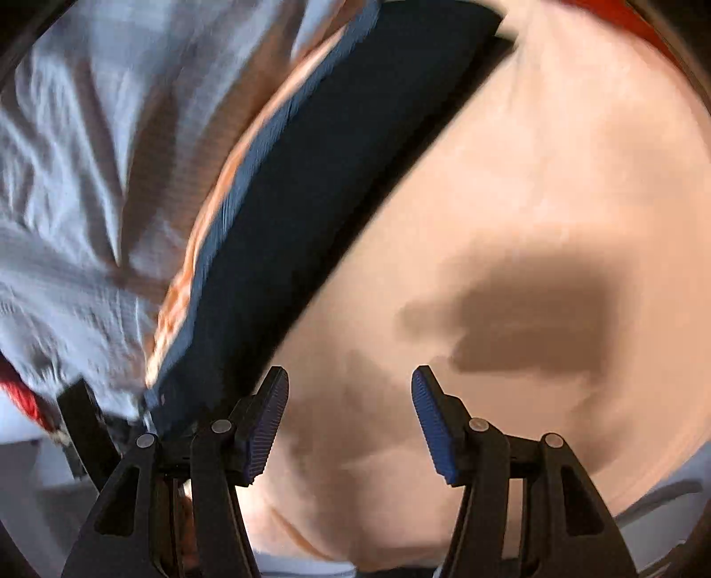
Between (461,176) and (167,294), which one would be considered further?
(167,294)

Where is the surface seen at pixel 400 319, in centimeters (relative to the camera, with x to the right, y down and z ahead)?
(2.7, 1.0, 14.7)

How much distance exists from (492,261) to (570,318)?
4.8 cm

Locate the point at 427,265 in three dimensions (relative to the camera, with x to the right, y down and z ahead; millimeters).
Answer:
(39, -18, 138)

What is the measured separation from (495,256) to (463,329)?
0.126 ft

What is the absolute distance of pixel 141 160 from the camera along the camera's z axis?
18.4cm

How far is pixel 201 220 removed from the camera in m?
0.284

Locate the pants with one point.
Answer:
[320,196]

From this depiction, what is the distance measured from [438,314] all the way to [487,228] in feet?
0.163

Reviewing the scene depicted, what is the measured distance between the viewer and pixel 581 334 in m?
0.092

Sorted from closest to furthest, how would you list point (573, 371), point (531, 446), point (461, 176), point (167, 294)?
point (531, 446) → point (573, 371) → point (461, 176) → point (167, 294)

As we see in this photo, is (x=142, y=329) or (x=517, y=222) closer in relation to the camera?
(x=517, y=222)

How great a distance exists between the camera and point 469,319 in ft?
0.413

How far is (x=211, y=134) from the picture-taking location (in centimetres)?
20.3

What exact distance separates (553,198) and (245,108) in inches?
10.06

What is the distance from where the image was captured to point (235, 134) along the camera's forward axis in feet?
0.722

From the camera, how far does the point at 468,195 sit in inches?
4.88

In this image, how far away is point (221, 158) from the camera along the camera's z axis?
0.236 m
